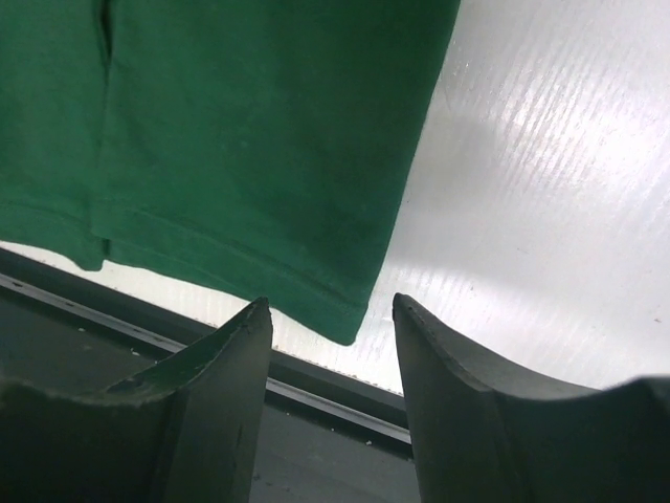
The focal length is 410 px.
Operator: For this image, determine the depth of the green cloth at pixel x=52, y=41. (in inches) Roughly is fine.
Robot: 7in.
Operator: What side-to-side motion aligns the claw with the green cloth at pixel x=52, y=41? (in inches) Roughly is fine.
Robot: I'd say 5in left.
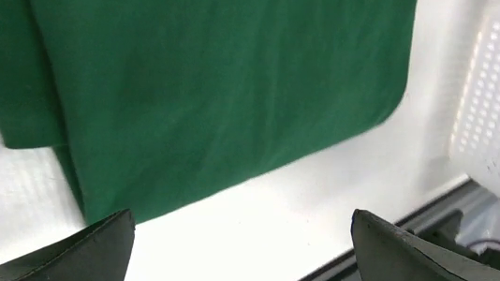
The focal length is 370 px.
Operator: For this image, determine the depth of the green cloth at pixel x=182, y=71. (in inches) Roughly is fine.
Robot: 8in.
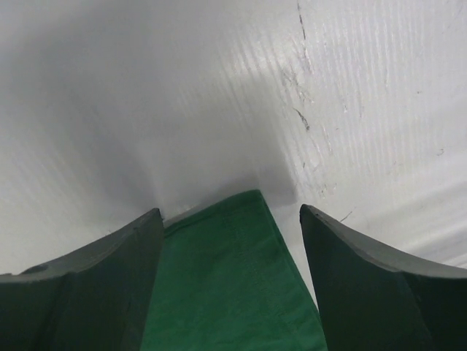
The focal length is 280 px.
Operator: For this image, determine the depth of the green cloth at pixel x=230, y=292. (in inches) Roughly is fine.
Robot: 7in.
